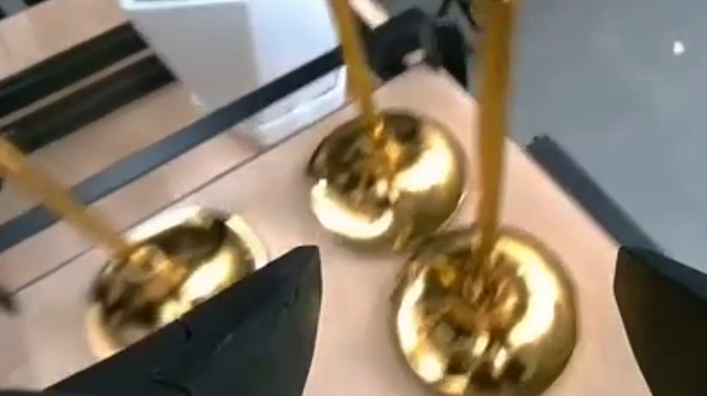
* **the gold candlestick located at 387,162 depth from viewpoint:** 22.0 cm
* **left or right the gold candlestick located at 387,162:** left
